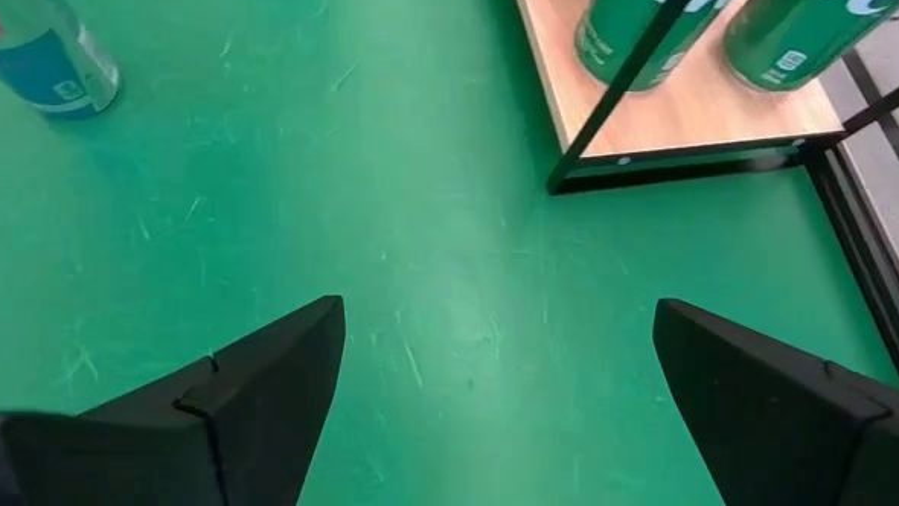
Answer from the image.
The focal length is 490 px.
What's the horizontal offset of the blue-topped can at [29, 40] from the tool tip in this view? Reply in plain English.
Relative to the jaws, the side-to-side position of the blue-topped can at [29, 40] is 232 mm to the left.

Gripper-to-shelf board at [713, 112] alignment offset, please. Reply in plain English.
To line the gripper up with the shelf board, it should move 156 mm to the right and 17 mm up.

Teleop check — nudging the hand 80 mm forward, would it still be short of the green Sprite can at [814, 9]?
yes

How much should the claw move across and up or down to aim at the green Sprite can at [814, 9]? Reply in plain English.
The gripper is lined up with the green Sprite can at [814, 9] once it moves 191 mm to the right and 77 mm up.

What forward advance puts the fingertips level with the shelf board? Reply in plain English.
Along the gripper's pointing direction, the shelf board lies ahead of the fingertips by 231 mm.

Along the approach vector, what's the offset from the TCP to the blue-topped can at [29, 40]? Reply in plain English.
The remaining forward travel before the fingers are even with the blue-topped can at [29, 40] is 174 mm.

Given the wrist camera frame, should the end effector be moved up or down to point directly at the blue-topped can at [29, 40]? Reply in plain English.
To face the blue-topped can at [29, 40] head-on, the arm should shift in its camera frame up.

